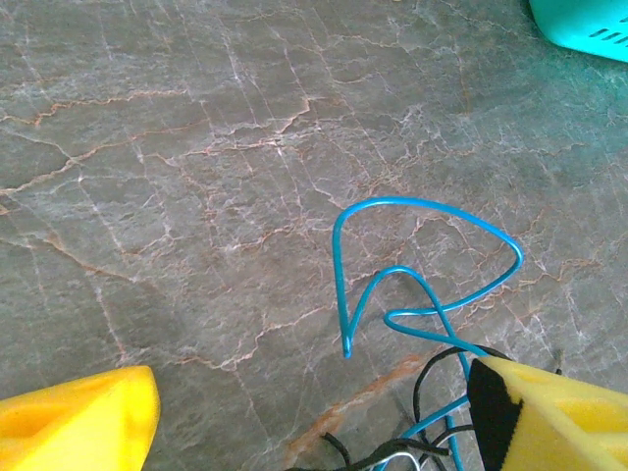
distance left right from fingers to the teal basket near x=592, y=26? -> Around 13.4 cm to the right.
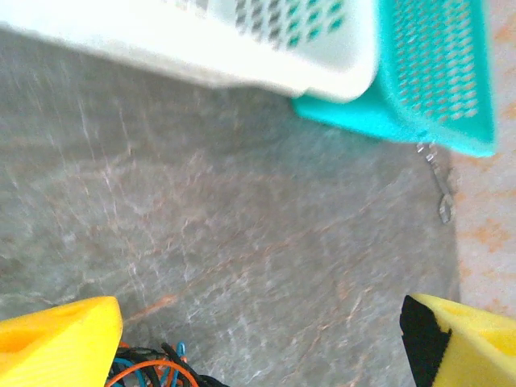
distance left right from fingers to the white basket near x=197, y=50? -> Around 2.0 cm to the left.
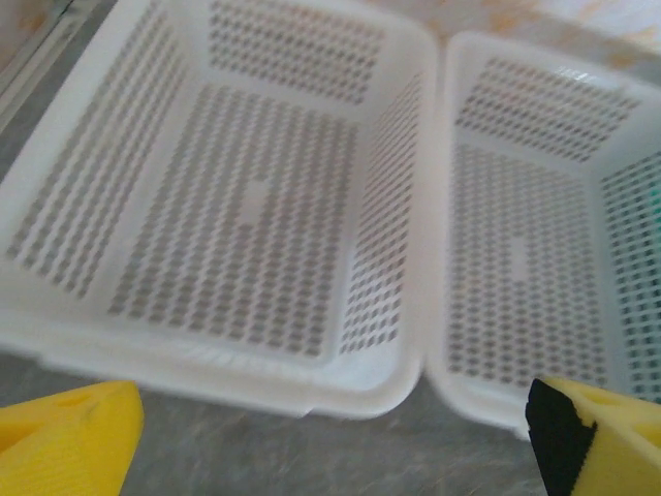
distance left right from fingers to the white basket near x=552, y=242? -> Around 23.1 cm to the right.
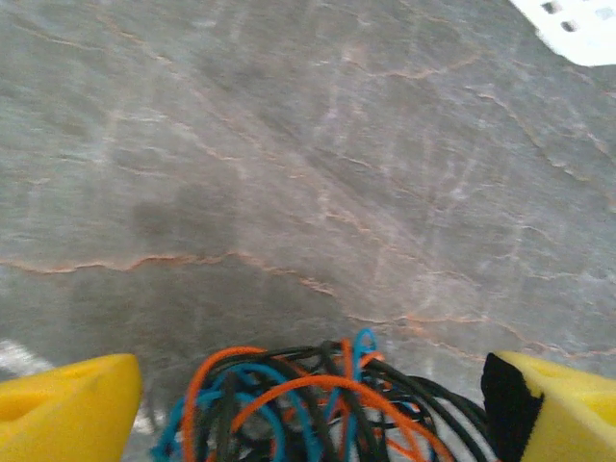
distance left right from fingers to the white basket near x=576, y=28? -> Around 10.8 cm to the right.
